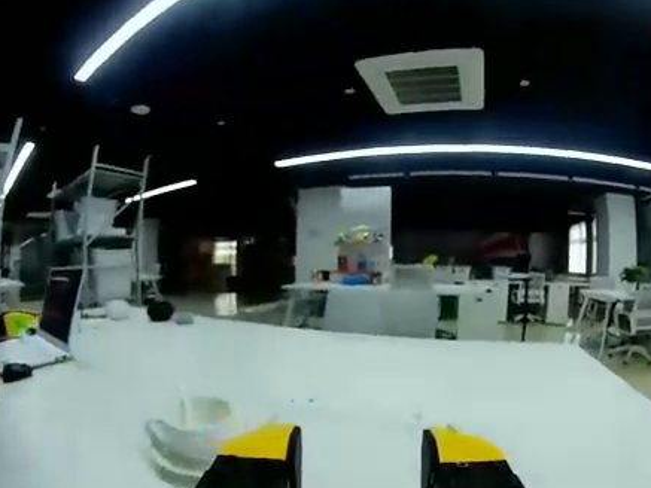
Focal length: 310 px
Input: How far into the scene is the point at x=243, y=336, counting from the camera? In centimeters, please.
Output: Looks like 102 centimeters.
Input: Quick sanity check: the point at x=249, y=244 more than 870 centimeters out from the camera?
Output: no
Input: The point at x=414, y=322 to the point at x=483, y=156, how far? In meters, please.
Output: Somewhere around 3.91 meters.
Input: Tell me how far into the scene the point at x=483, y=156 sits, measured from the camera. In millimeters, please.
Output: Maybe 4099 millimeters.
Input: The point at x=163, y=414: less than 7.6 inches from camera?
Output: no
